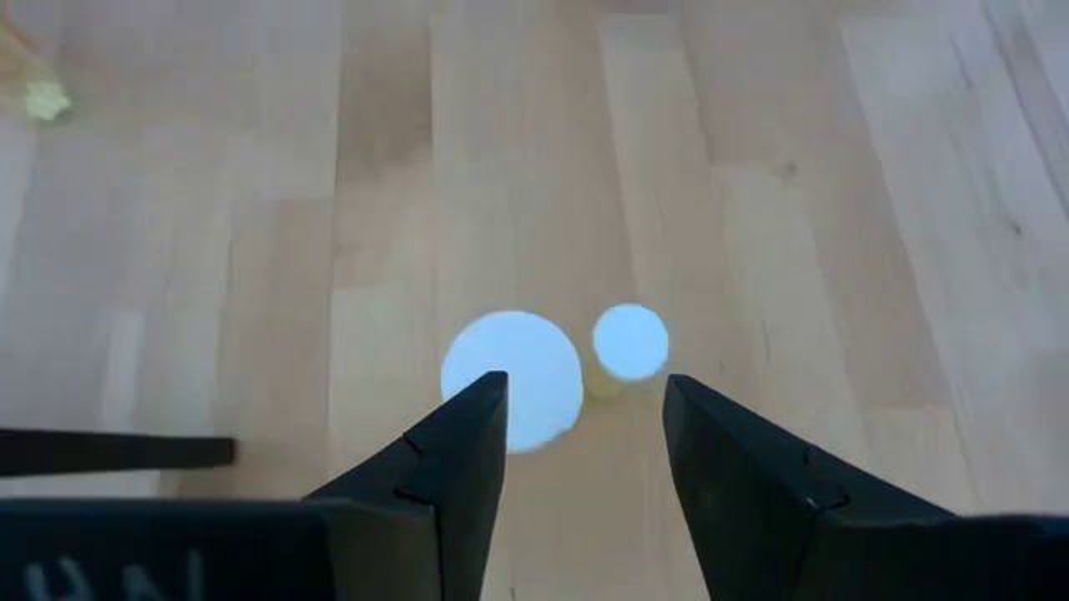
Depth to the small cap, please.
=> 18.4 cm
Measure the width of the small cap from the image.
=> 2.6 cm
